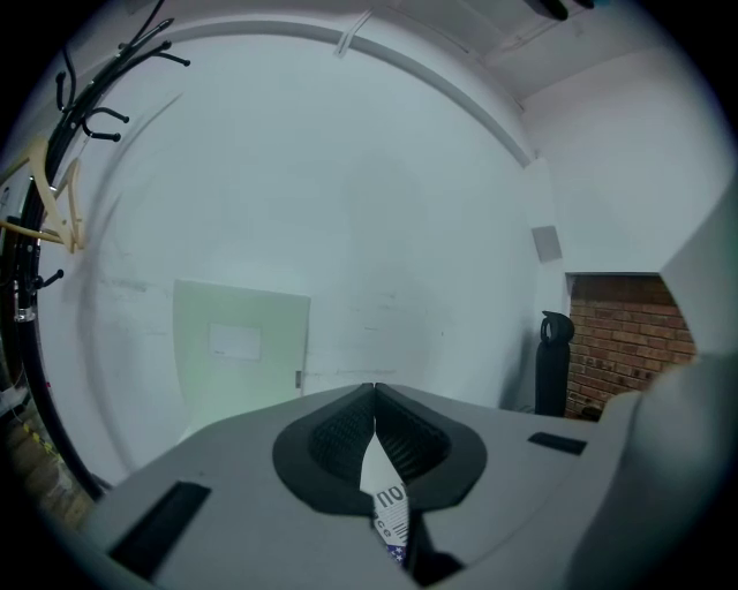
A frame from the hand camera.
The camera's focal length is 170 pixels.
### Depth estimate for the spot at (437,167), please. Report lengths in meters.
0.494

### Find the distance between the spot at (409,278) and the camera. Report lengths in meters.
0.458

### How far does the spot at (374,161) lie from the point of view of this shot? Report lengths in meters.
0.407

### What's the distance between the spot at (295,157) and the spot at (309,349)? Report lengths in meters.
0.454

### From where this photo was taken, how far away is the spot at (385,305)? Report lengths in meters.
0.433

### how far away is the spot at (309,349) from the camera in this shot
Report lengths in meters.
0.368

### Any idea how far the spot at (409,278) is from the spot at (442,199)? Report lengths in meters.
0.296

